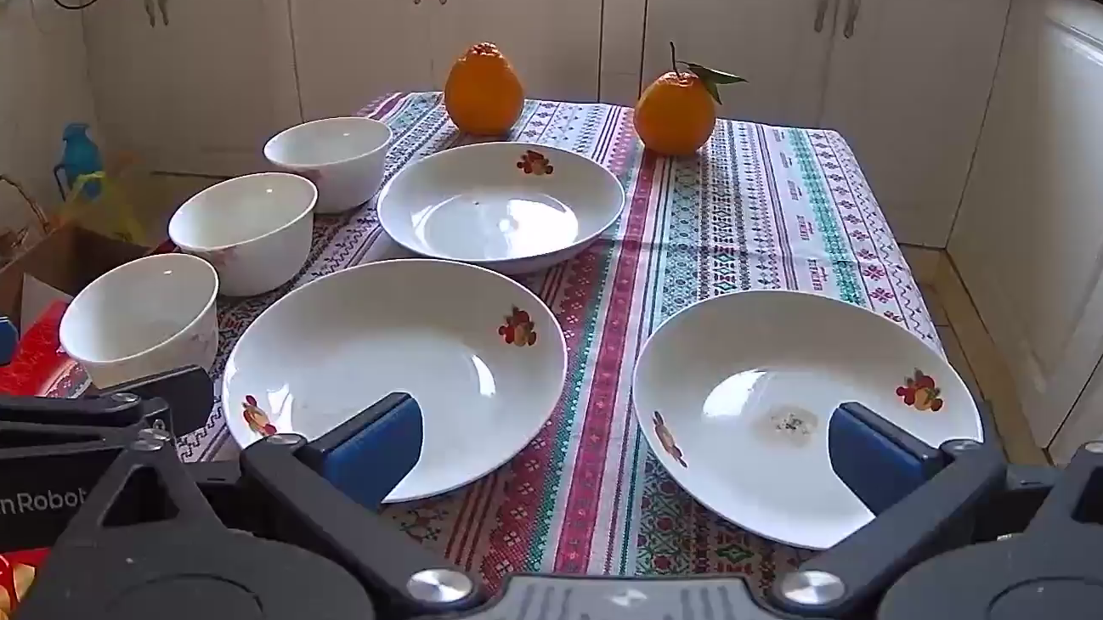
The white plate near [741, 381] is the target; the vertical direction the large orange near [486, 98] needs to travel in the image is down.
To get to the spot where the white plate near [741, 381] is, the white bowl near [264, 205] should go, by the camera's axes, 32.4 centimeters right, 10.5 centimeters down and 6.4 centimeters back.
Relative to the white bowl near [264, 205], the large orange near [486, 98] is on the right in the image.
